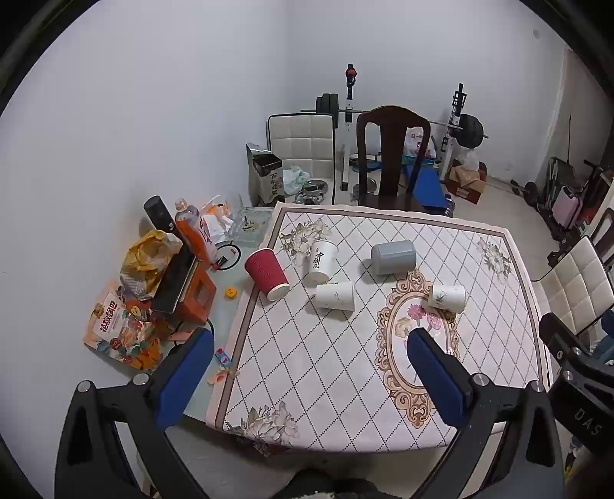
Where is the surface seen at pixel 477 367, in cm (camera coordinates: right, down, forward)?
(40.5, 25.7, 41.7)

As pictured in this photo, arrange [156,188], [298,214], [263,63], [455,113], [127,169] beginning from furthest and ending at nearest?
1. [455,113]
2. [263,63]
3. [298,214]
4. [156,188]
5. [127,169]

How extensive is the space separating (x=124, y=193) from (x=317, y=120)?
1.130 meters

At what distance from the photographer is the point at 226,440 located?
0.537 metres

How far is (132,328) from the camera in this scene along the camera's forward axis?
0.410 meters

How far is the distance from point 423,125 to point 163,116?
1.206 m

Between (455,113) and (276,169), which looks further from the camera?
(455,113)

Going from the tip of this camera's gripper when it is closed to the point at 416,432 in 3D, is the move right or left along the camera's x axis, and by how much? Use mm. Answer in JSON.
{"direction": "right", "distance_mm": 224}

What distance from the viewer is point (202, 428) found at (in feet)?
1.729

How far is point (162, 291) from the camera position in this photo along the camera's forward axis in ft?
1.513

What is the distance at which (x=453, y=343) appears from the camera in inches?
18.33

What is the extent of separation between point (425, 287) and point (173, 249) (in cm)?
65.6

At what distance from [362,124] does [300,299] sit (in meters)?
0.978

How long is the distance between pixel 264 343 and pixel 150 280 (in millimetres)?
324

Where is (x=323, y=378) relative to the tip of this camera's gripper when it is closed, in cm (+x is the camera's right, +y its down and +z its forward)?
(3.1, 21.4, 32.1)

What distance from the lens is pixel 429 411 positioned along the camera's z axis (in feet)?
1.236

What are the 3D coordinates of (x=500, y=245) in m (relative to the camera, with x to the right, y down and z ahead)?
(0.687, -0.054, 0.637)

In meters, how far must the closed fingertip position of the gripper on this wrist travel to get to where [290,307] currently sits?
0.443

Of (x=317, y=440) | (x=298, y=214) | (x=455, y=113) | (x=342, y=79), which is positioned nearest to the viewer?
(x=317, y=440)

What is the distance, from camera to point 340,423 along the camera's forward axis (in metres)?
0.388

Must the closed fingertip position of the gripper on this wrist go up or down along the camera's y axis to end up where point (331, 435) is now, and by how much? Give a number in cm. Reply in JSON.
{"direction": "down", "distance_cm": 31.2}

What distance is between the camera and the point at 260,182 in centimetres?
113.6

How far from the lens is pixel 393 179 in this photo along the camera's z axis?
125.1 cm

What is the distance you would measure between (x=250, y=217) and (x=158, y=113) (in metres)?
0.447

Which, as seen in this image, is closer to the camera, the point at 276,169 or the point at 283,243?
the point at 283,243

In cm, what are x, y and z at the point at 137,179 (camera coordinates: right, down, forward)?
(-43.5, -20.7, 45.8)

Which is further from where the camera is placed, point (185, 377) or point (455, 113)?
point (455, 113)
